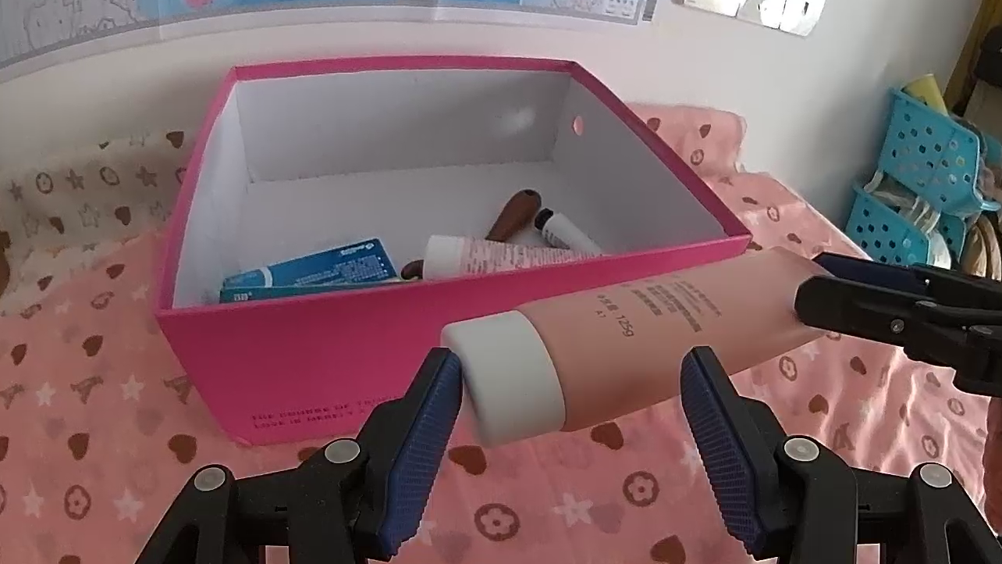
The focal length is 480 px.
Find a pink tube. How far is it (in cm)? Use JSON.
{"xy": [649, 332], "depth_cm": 13.6}
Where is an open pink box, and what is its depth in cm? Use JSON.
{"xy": [321, 355], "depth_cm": 17.4}
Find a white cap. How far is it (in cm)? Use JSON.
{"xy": [509, 378], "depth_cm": 11.6}
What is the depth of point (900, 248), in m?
0.783
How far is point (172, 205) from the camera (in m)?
0.302
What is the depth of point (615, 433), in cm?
25.8
